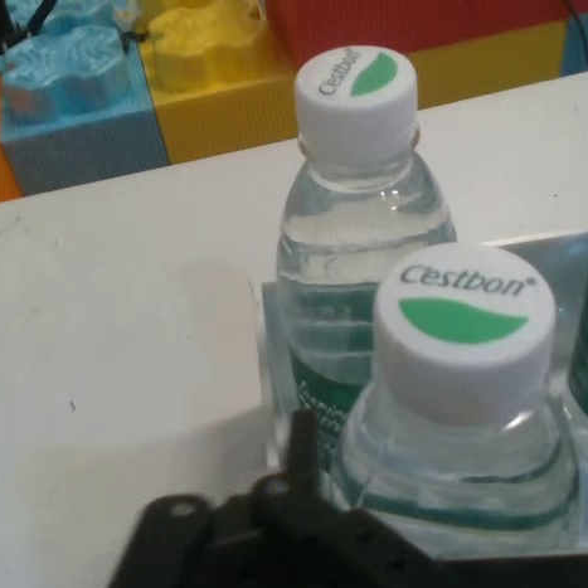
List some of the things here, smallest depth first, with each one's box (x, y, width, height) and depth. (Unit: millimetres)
blue toy block: [0, 25, 169, 170]; 746 mm
yellow toy block: [141, 0, 156, 164]; 768 mm
yellow toy block: [408, 21, 159, 87]; 824 mm

